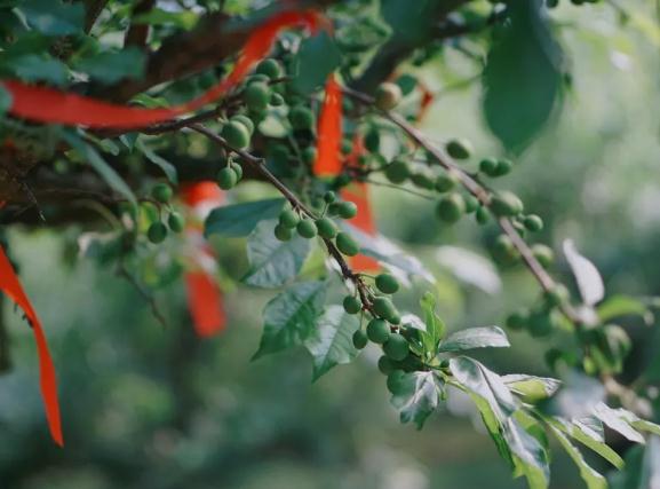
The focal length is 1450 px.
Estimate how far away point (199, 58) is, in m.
0.963
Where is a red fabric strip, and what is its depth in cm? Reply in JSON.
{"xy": [203, 252], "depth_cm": 154.7}
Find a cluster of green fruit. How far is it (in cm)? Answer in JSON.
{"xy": [381, 322], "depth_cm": 94.5}
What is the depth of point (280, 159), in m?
1.139
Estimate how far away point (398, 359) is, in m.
0.940
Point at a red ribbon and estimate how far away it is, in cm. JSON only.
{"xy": [330, 132], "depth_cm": 106.5}
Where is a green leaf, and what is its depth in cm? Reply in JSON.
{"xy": [291, 317], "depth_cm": 100.7}
